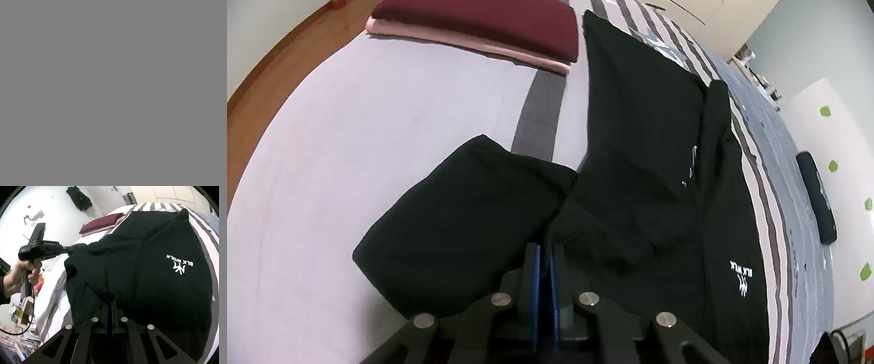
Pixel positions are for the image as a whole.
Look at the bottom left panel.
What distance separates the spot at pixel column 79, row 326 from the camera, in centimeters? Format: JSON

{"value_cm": 7.2}

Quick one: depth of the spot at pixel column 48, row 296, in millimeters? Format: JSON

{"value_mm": 293}

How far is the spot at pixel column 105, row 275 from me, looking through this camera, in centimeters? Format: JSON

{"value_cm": 18.8}

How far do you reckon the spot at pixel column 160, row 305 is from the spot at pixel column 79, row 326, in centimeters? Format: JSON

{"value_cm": 11.7}

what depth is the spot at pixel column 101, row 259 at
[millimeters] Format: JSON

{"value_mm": 228}

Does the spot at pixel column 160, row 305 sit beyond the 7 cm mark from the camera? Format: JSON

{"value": true}

